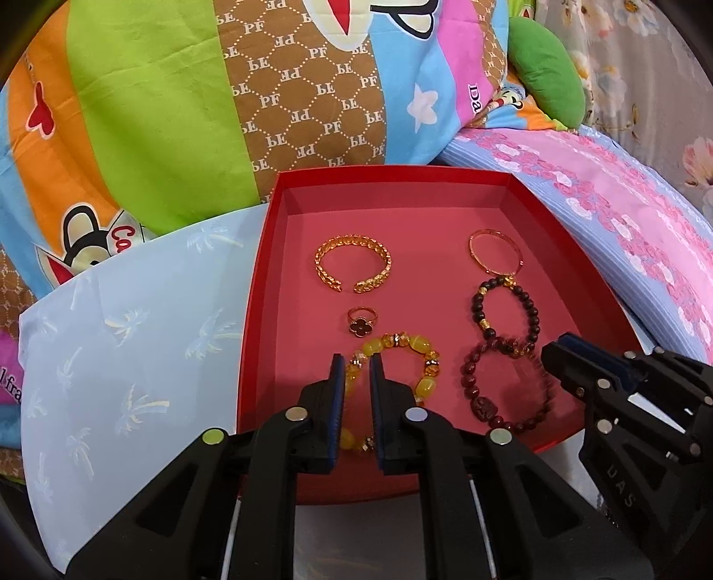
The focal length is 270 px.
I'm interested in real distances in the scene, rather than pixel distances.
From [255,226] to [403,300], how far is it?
0.155 meters

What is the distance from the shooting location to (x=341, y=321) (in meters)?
0.183

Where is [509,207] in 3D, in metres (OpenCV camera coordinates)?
(0.166, -0.089, 0.256)

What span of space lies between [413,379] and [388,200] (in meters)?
0.174

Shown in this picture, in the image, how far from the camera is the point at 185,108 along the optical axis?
0.162 metres

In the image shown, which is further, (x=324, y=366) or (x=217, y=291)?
(x=217, y=291)

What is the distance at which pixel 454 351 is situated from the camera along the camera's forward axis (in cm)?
16.8

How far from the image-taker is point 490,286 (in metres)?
0.198

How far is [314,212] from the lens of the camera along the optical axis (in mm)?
259

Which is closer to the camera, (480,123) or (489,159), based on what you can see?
(489,159)

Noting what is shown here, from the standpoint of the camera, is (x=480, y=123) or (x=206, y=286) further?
(x=480, y=123)

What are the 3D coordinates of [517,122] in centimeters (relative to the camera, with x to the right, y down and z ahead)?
(30.7, -32.0, 38.5)

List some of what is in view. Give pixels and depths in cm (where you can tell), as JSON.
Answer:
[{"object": "yellow bracelet", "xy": [425, 387]}, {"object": "red box", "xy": [268, 286], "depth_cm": 16.7}]

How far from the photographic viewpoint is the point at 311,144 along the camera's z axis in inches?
9.05

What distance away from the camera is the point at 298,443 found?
0.217 feet

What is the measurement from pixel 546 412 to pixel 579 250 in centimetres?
12.9

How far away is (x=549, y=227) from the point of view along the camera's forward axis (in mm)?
200

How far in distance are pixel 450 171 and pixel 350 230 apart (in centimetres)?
11.5
